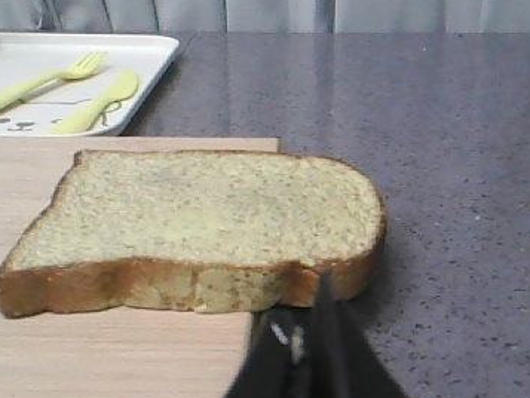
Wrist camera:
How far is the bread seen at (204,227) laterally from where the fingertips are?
left by 0.041 metres
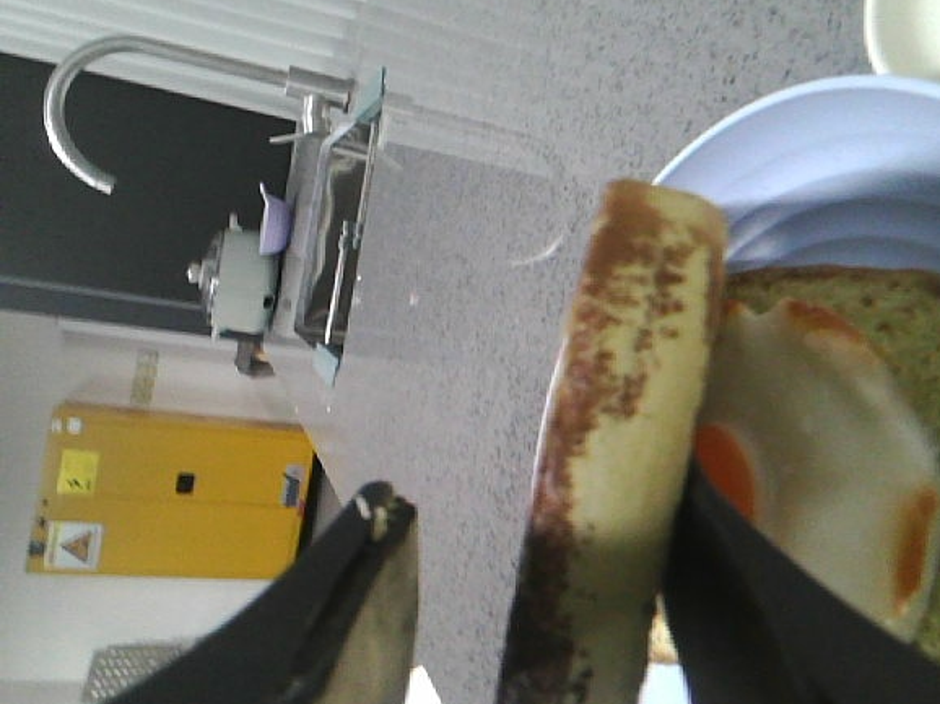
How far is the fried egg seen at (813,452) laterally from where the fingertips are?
right by 0.056 metres
